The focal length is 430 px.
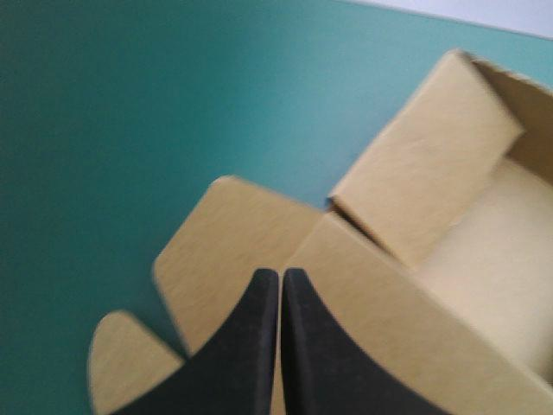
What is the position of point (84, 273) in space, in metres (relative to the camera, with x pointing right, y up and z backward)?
(-0.191, -0.086, -0.429)

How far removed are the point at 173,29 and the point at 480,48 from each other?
0.373 m

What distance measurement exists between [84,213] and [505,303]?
16.76 inches

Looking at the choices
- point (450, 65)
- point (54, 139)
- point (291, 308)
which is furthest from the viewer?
point (54, 139)

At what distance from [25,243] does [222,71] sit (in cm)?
28.5

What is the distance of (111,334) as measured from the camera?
389mm

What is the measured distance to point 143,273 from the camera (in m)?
0.426

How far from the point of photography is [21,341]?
0.408 metres

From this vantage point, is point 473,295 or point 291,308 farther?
point 473,295

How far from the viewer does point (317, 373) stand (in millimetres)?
71

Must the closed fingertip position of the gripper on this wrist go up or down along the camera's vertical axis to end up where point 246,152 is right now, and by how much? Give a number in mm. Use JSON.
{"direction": "up", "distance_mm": 71}

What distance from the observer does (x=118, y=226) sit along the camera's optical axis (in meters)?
0.445

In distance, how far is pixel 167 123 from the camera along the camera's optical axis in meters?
0.489

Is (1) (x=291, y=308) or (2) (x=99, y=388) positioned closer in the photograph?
(1) (x=291, y=308)

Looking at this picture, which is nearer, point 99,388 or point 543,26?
point 99,388

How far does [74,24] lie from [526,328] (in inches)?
23.92

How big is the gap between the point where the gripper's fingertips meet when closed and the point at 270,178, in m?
0.338

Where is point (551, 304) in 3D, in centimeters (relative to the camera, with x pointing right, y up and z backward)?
(25.4, -10.8, -39.7)

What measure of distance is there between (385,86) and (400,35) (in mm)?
75

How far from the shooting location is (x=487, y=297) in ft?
1.315

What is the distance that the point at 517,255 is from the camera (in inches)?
16.31

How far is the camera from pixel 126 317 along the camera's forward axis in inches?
15.44

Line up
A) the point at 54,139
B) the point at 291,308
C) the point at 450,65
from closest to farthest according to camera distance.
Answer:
the point at 291,308 < the point at 450,65 < the point at 54,139

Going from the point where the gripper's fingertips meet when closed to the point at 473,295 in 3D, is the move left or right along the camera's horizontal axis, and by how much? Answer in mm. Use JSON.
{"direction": "right", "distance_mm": 183}

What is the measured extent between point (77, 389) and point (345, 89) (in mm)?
408

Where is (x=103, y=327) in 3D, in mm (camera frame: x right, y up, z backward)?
(-159, -129, -397)

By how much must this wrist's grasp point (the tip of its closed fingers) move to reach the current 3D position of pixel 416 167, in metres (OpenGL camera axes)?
(0.113, 0.048, -0.223)
